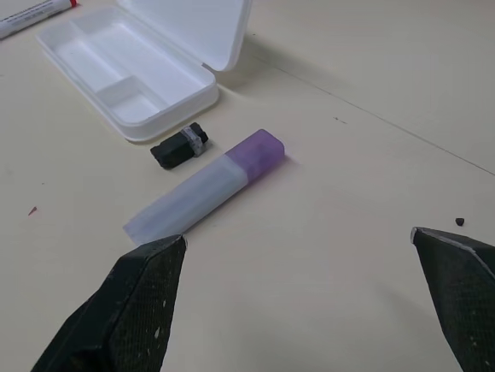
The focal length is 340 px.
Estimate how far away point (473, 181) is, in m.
0.236
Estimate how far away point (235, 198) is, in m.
0.226
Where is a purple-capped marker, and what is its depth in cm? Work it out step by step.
Position in the image: (205, 184)
Endpoints: (134, 241), (279, 141)
Size in pixels = sqrt((279 - 134)**2 + (241 - 141)**2) = 176 px
True size ~ 11.6 cm
Depth = focal length * true size / size in pixels = 340 * 11.6 / 176 = 22.4 cm
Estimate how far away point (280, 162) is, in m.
0.245
